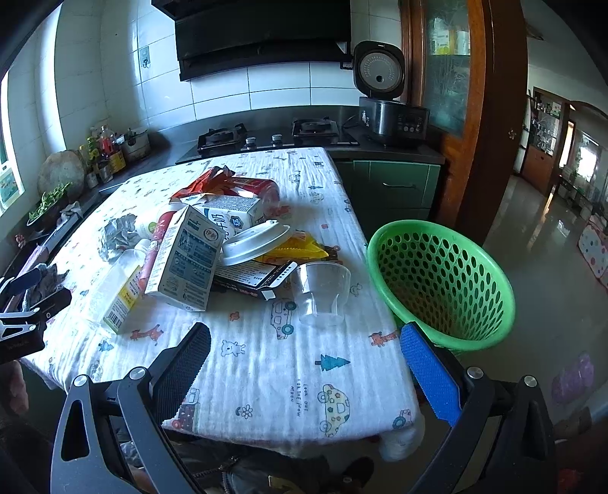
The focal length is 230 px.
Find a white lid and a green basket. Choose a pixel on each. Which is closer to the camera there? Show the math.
White lid: pixel (258, 239), depth ≈ 24.1 cm
Green basket: pixel (433, 276), depth ≈ 44.3 cm
Compare the depths: 24.1 < 44.3
Closer to the camera: white lid
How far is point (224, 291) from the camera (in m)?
0.282
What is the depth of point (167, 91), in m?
0.913
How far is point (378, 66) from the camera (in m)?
0.778
